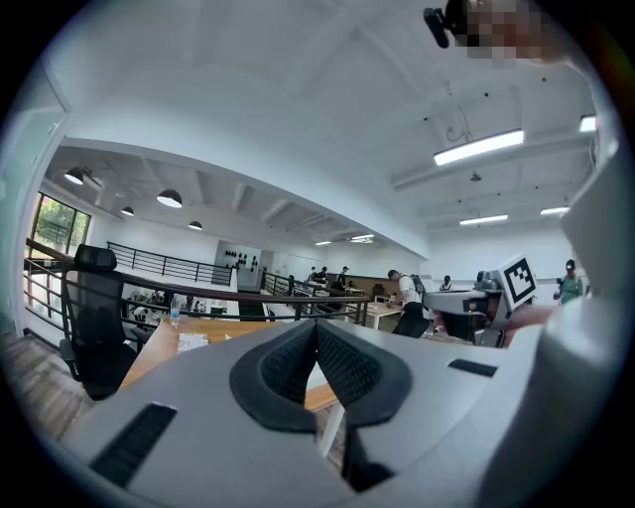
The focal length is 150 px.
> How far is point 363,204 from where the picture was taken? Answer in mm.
2448 millimeters.
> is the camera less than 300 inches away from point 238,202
Yes.
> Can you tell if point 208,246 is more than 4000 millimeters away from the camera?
Yes.
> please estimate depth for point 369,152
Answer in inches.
97.8 inches.
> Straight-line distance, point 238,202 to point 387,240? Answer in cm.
531.7 centimeters.
